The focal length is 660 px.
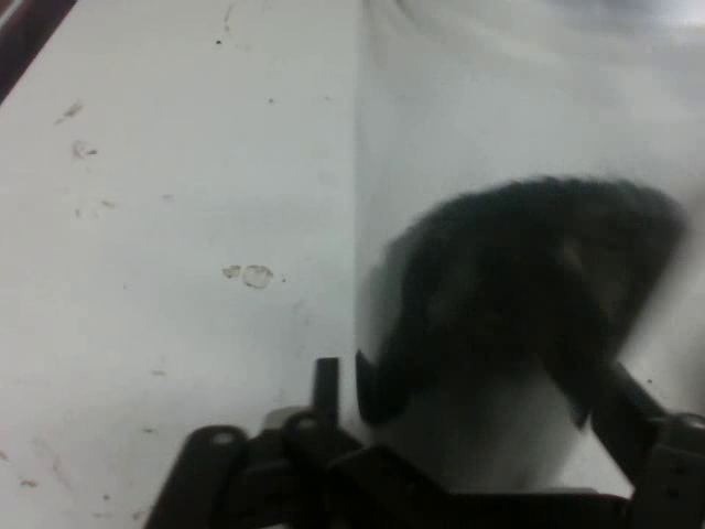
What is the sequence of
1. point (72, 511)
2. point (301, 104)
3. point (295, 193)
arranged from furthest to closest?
point (301, 104), point (295, 193), point (72, 511)

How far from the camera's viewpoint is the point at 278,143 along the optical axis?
0.33 meters

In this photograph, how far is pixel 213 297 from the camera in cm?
26.3

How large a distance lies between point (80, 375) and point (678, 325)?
219 mm

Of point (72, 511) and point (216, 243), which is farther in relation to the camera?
point (216, 243)

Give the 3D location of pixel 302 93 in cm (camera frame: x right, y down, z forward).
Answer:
(-2.7, -9.2, 35.9)

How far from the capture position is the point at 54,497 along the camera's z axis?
0.21m

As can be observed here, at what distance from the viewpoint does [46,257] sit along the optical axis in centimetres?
27.9

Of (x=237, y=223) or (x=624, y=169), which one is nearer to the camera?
(x=237, y=223)

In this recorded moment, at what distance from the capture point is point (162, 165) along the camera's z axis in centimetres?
31.8

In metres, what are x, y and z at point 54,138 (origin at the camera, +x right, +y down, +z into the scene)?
(-0.148, -0.062, 0.333)

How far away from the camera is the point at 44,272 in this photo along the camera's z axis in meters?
0.27

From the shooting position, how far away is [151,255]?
0.28 metres

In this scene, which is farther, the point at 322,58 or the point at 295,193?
the point at 322,58

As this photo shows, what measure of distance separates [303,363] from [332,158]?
11.9 cm

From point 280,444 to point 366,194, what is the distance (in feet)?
0.64

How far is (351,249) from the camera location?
0.921ft

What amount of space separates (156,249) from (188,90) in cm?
11.8

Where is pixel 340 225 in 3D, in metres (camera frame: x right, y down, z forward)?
(-0.005, -0.017, 0.290)

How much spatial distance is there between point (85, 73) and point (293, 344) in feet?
0.73

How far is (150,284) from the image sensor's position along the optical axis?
26.8cm

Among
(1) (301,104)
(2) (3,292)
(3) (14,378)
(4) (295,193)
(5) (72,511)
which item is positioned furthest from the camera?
(1) (301,104)

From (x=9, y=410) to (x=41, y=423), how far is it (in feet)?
0.04
